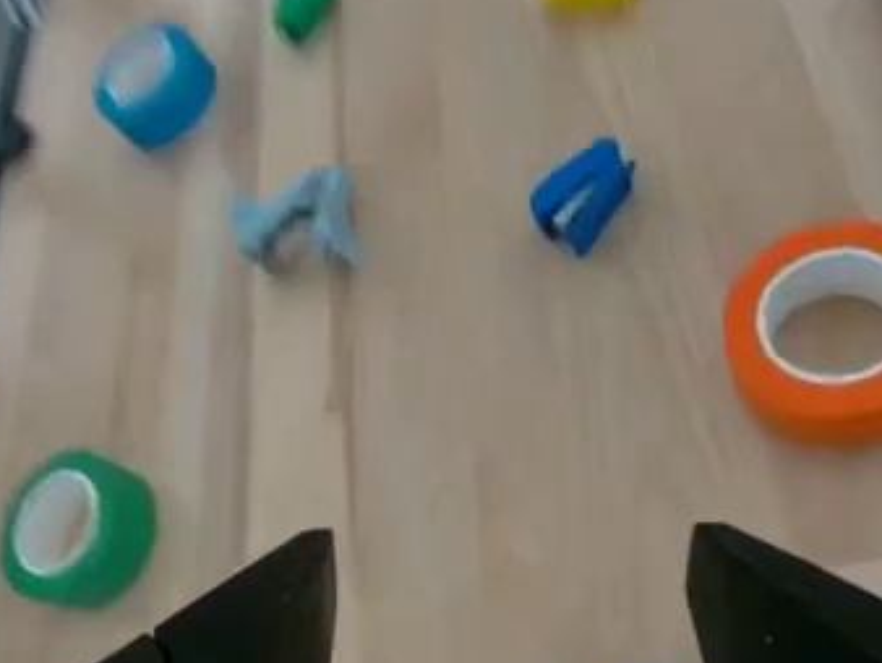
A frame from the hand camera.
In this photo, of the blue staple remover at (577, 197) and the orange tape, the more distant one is the blue staple remover.
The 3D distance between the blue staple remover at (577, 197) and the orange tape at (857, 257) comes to 0.098 m.
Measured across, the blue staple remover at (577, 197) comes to 0.025 m.
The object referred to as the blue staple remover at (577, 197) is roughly 0.041 m long.
